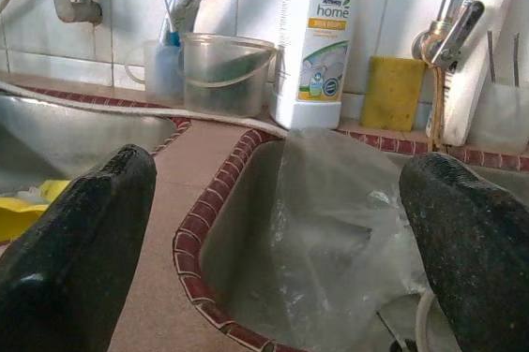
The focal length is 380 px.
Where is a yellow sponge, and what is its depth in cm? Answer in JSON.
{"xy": [394, 77], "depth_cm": 47.3}
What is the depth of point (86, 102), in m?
0.514
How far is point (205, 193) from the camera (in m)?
0.298
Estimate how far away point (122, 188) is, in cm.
7.6
